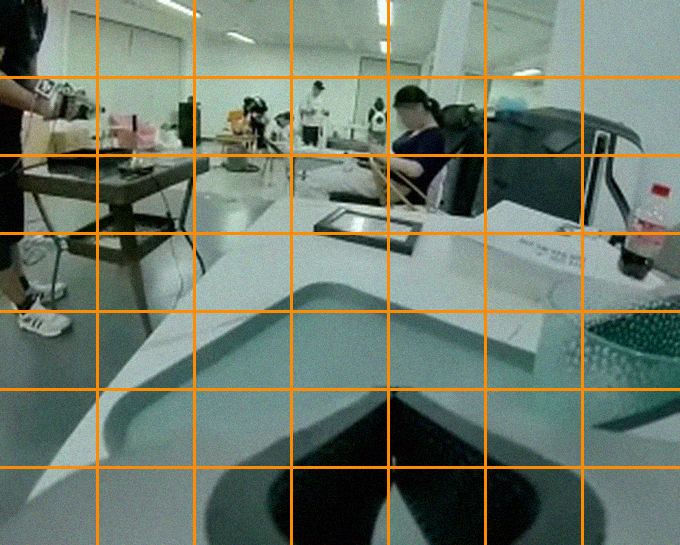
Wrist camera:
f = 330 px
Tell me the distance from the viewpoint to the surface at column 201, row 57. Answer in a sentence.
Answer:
From the lens, the surface at column 201, row 57 is about 15.8 ft away.
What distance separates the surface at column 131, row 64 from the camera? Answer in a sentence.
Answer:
In camera coordinates, the surface at column 131, row 64 has a depth of 14.6 ft.
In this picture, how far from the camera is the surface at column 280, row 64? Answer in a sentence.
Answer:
The surface at column 280, row 64 sits 15.5 ft from the camera.
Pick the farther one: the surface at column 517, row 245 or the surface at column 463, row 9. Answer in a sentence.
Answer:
Of the surface at column 517, row 245 and the surface at column 463, row 9, the more distant from the viewpoint is the surface at column 463, row 9.
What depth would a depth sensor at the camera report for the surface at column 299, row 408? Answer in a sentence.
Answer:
The surface at column 299, row 408 appears at a camera distance of 0.7 ft.
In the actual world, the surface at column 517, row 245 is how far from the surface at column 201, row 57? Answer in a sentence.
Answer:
The Euclidean distance from the surface at column 517, row 245 to the surface at column 201, row 57 measures 20.7 ft.
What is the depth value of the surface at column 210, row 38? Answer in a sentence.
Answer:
From where the picture was taken, the surface at column 210, row 38 is about 15.3 ft away.
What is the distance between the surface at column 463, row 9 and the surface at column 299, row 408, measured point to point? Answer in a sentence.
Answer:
distance from the surface at column 463, row 9 to the surface at column 299, row 408 is roughly 9.7 ft
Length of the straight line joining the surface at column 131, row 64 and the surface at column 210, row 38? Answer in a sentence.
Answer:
The 3D distance between the surface at column 131, row 64 and the surface at column 210, row 38 comes to 4.5 ft.
